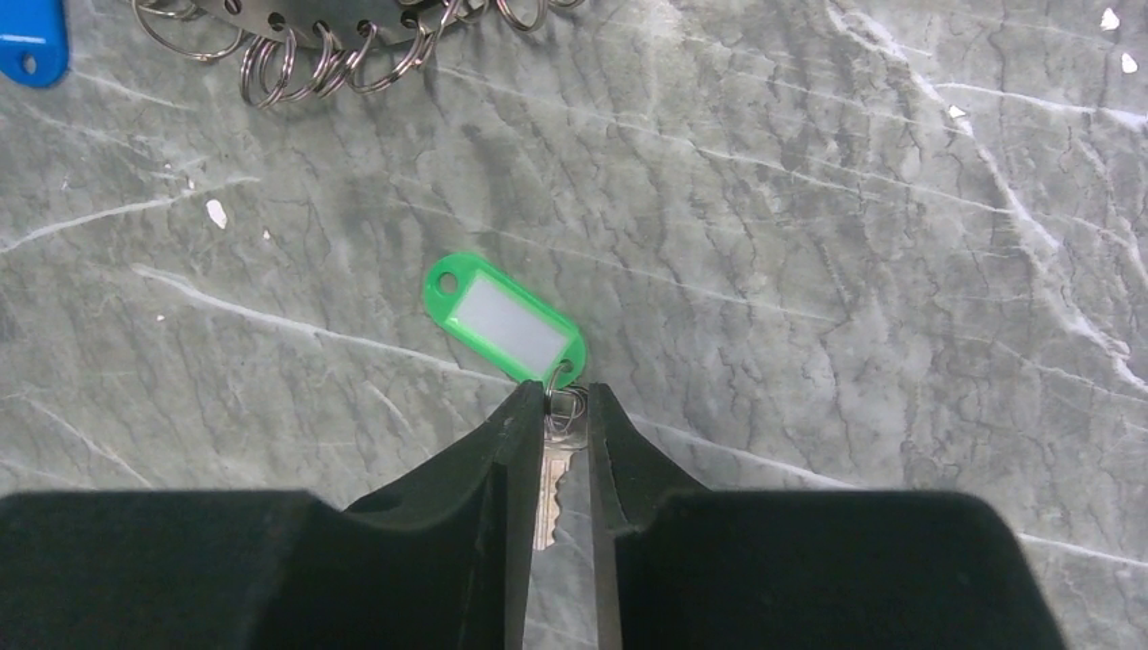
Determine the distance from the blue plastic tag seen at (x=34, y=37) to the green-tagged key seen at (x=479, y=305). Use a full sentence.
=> The direct distance between the blue plastic tag seen at (x=34, y=37) and the green-tagged key seen at (x=479, y=305) works out to 5.4 inches.
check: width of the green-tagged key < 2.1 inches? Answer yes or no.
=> yes
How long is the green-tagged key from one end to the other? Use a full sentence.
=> The maximum extent of the green-tagged key is roughly 1.9 inches.
